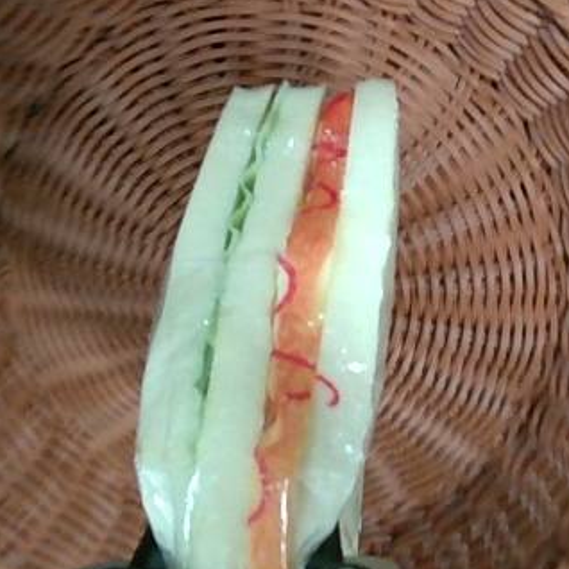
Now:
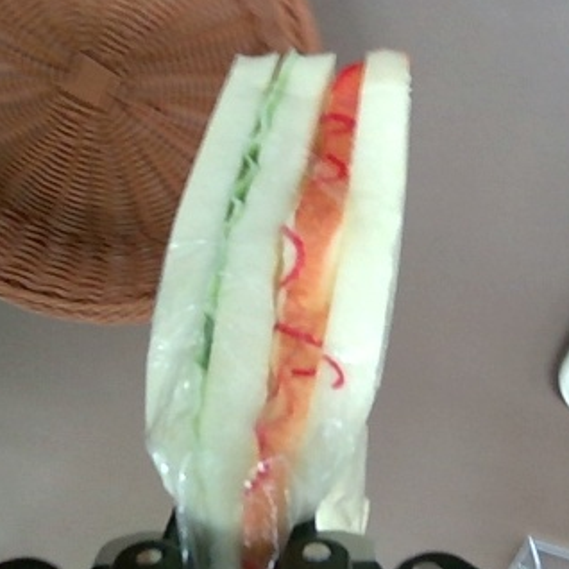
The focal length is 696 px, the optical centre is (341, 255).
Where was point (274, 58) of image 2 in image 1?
moved
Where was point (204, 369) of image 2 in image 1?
moved
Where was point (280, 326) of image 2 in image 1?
moved
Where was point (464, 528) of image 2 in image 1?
out of view
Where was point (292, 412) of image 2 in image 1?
moved
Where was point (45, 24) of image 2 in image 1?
hidden
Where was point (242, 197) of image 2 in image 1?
moved
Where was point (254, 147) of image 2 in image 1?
moved
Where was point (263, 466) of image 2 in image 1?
moved
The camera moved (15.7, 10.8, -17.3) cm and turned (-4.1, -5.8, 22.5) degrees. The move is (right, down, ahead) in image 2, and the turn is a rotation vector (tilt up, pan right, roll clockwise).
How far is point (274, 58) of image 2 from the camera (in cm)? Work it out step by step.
In image 1: it moved, so can't triangulate
Estimated depth: about 16.8 cm
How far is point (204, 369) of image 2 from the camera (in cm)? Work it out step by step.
In image 1: it moved, so can't triangulate
Estimated depth: about 12.9 cm
